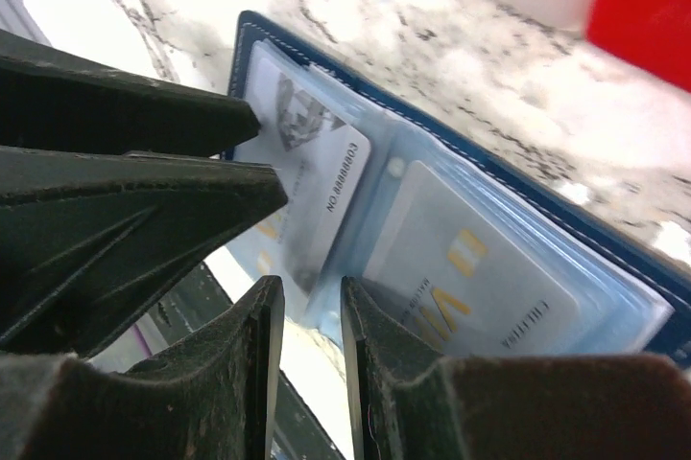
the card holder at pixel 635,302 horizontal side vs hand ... right
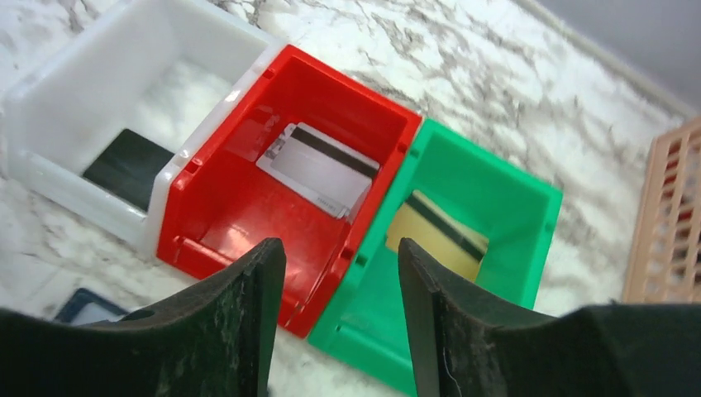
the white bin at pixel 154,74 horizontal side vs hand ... left
